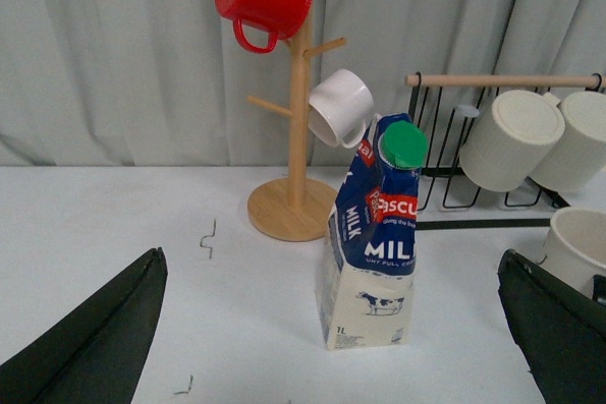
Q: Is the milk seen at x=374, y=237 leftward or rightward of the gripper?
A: The answer is right.
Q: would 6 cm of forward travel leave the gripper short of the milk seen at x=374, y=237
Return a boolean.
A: True
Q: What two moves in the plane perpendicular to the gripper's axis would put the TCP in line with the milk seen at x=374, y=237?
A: It's 5.2 cm right and 11.7 cm down in the gripper's frame.
